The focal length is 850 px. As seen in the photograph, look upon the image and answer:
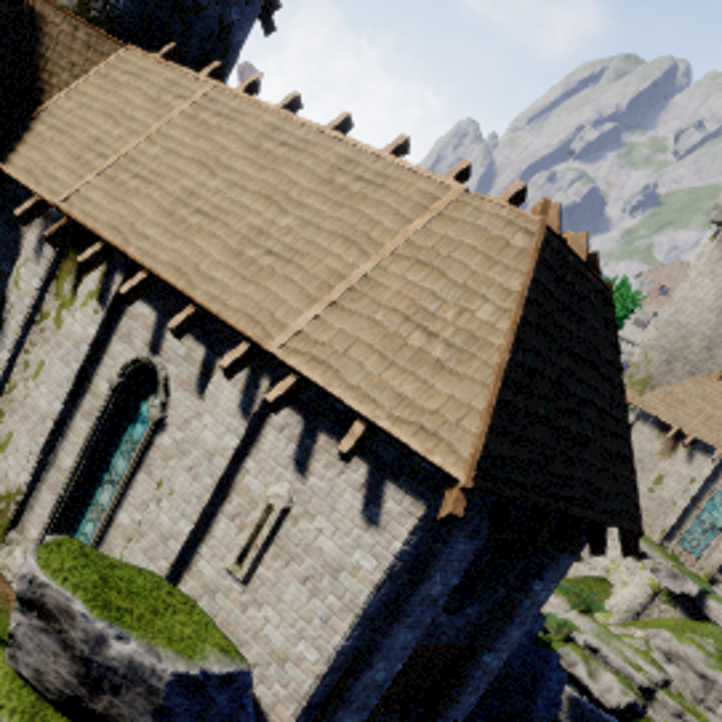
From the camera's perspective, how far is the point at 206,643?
28.9 ft

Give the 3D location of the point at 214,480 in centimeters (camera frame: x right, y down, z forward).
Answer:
(-218, 178, 1224)

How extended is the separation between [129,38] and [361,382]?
11.5 m

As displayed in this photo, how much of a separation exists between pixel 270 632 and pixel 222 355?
426 centimetres

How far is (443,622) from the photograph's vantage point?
1281 cm

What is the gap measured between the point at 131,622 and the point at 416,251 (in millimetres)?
6601

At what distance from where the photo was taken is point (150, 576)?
9.30m

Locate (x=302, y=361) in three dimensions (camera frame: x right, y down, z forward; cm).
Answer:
(-84, 6, 1157)

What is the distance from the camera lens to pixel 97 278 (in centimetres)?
1471

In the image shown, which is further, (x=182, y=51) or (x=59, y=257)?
(x=182, y=51)

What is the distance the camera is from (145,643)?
27.2 ft

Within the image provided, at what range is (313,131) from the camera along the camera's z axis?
15044mm

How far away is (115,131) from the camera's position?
16369mm

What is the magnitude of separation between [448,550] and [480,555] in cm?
259

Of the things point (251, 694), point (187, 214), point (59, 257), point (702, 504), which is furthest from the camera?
point (702, 504)

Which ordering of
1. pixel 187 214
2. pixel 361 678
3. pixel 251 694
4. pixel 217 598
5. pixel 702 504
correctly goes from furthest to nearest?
1. pixel 702 504
2. pixel 187 214
3. pixel 217 598
4. pixel 361 678
5. pixel 251 694

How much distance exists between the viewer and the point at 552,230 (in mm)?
12746

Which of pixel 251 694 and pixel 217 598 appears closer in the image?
pixel 251 694

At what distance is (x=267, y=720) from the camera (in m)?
11.0

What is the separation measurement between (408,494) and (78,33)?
1287 centimetres

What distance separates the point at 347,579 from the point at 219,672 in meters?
2.68

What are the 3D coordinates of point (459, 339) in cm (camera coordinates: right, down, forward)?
(117, -18, 1127)

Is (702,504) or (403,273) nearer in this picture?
(403,273)
